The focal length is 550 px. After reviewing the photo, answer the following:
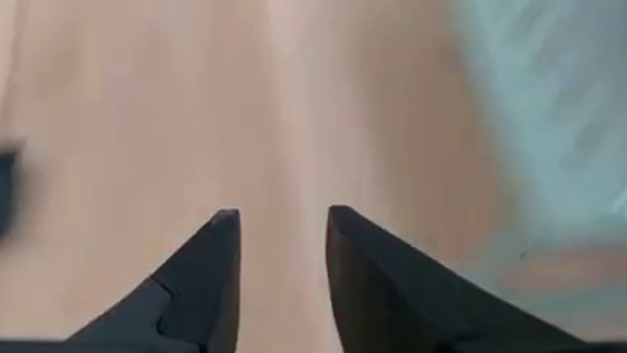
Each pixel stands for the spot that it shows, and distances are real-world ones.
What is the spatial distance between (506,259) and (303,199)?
0.112 metres

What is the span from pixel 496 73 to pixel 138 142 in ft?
0.761

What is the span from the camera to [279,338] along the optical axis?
29.2cm

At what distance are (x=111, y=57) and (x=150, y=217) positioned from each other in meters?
0.128

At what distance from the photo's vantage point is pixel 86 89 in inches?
13.99

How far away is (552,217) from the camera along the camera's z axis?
6.36 inches

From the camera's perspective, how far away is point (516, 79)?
0.180 meters

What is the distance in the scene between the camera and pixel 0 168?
32.4 cm

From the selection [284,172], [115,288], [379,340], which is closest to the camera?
[379,340]

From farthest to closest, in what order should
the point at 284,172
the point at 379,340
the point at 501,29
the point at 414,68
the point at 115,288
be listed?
the point at 414,68
the point at 284,172
the point at 115,288
the point at 501,29
the point at 379,340

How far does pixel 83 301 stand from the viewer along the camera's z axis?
29.7 cm

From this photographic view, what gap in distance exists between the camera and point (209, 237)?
0.295 ft

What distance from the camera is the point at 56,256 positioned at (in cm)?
30.8

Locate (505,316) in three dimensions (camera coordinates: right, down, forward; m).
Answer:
(0.022, 0.016, 0.069)

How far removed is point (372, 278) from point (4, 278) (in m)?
0.295

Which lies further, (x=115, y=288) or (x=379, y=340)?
(x=115, y=288)

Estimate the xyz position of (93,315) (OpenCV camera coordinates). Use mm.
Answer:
(-123, 78, 294)

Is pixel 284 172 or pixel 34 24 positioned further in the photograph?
pixel 34 24

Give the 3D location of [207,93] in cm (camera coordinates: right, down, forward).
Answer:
(-7.1, -5.5, 35.3)

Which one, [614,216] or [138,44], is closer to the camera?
[614,216]

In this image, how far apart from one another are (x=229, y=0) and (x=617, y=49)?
0.269 m

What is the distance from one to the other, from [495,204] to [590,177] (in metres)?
0.160

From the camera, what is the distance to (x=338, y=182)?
12.90 inches
